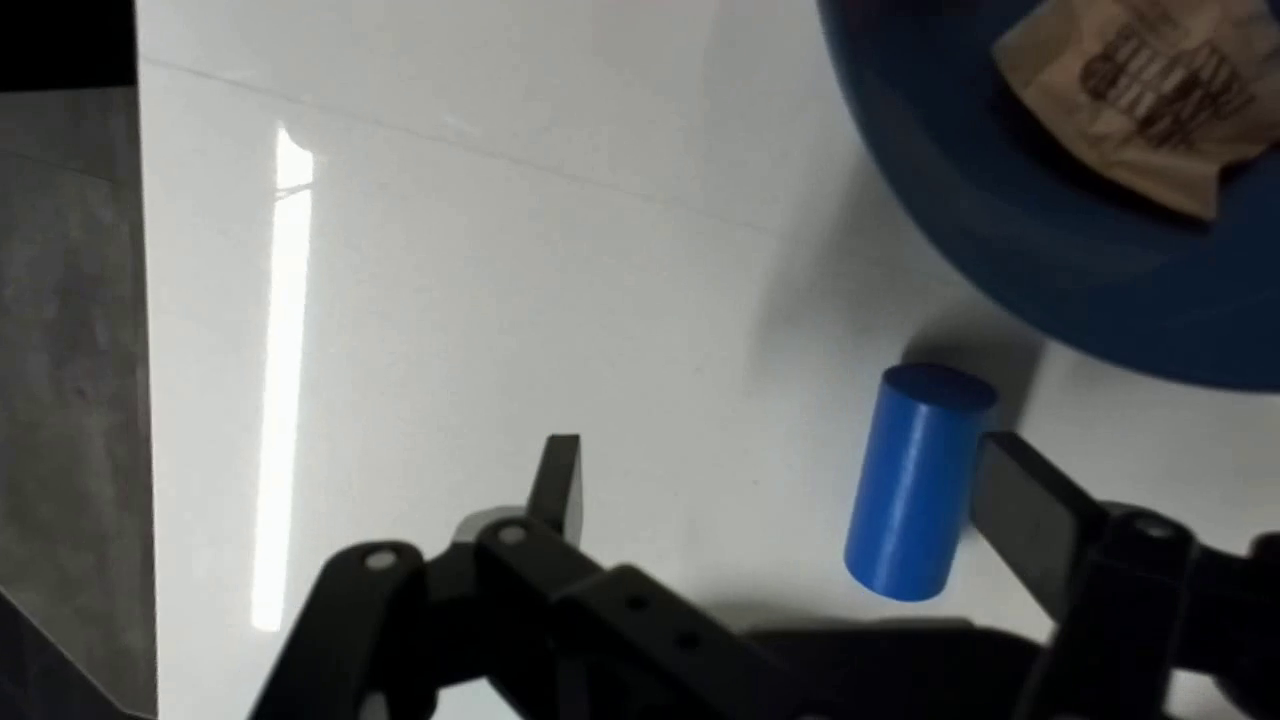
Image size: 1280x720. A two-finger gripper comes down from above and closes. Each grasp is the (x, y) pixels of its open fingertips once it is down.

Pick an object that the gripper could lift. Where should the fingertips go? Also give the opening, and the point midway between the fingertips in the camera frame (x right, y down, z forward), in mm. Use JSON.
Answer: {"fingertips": [[816, 447], [991, 475]], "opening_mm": 50, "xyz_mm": [75, 28, 212]}

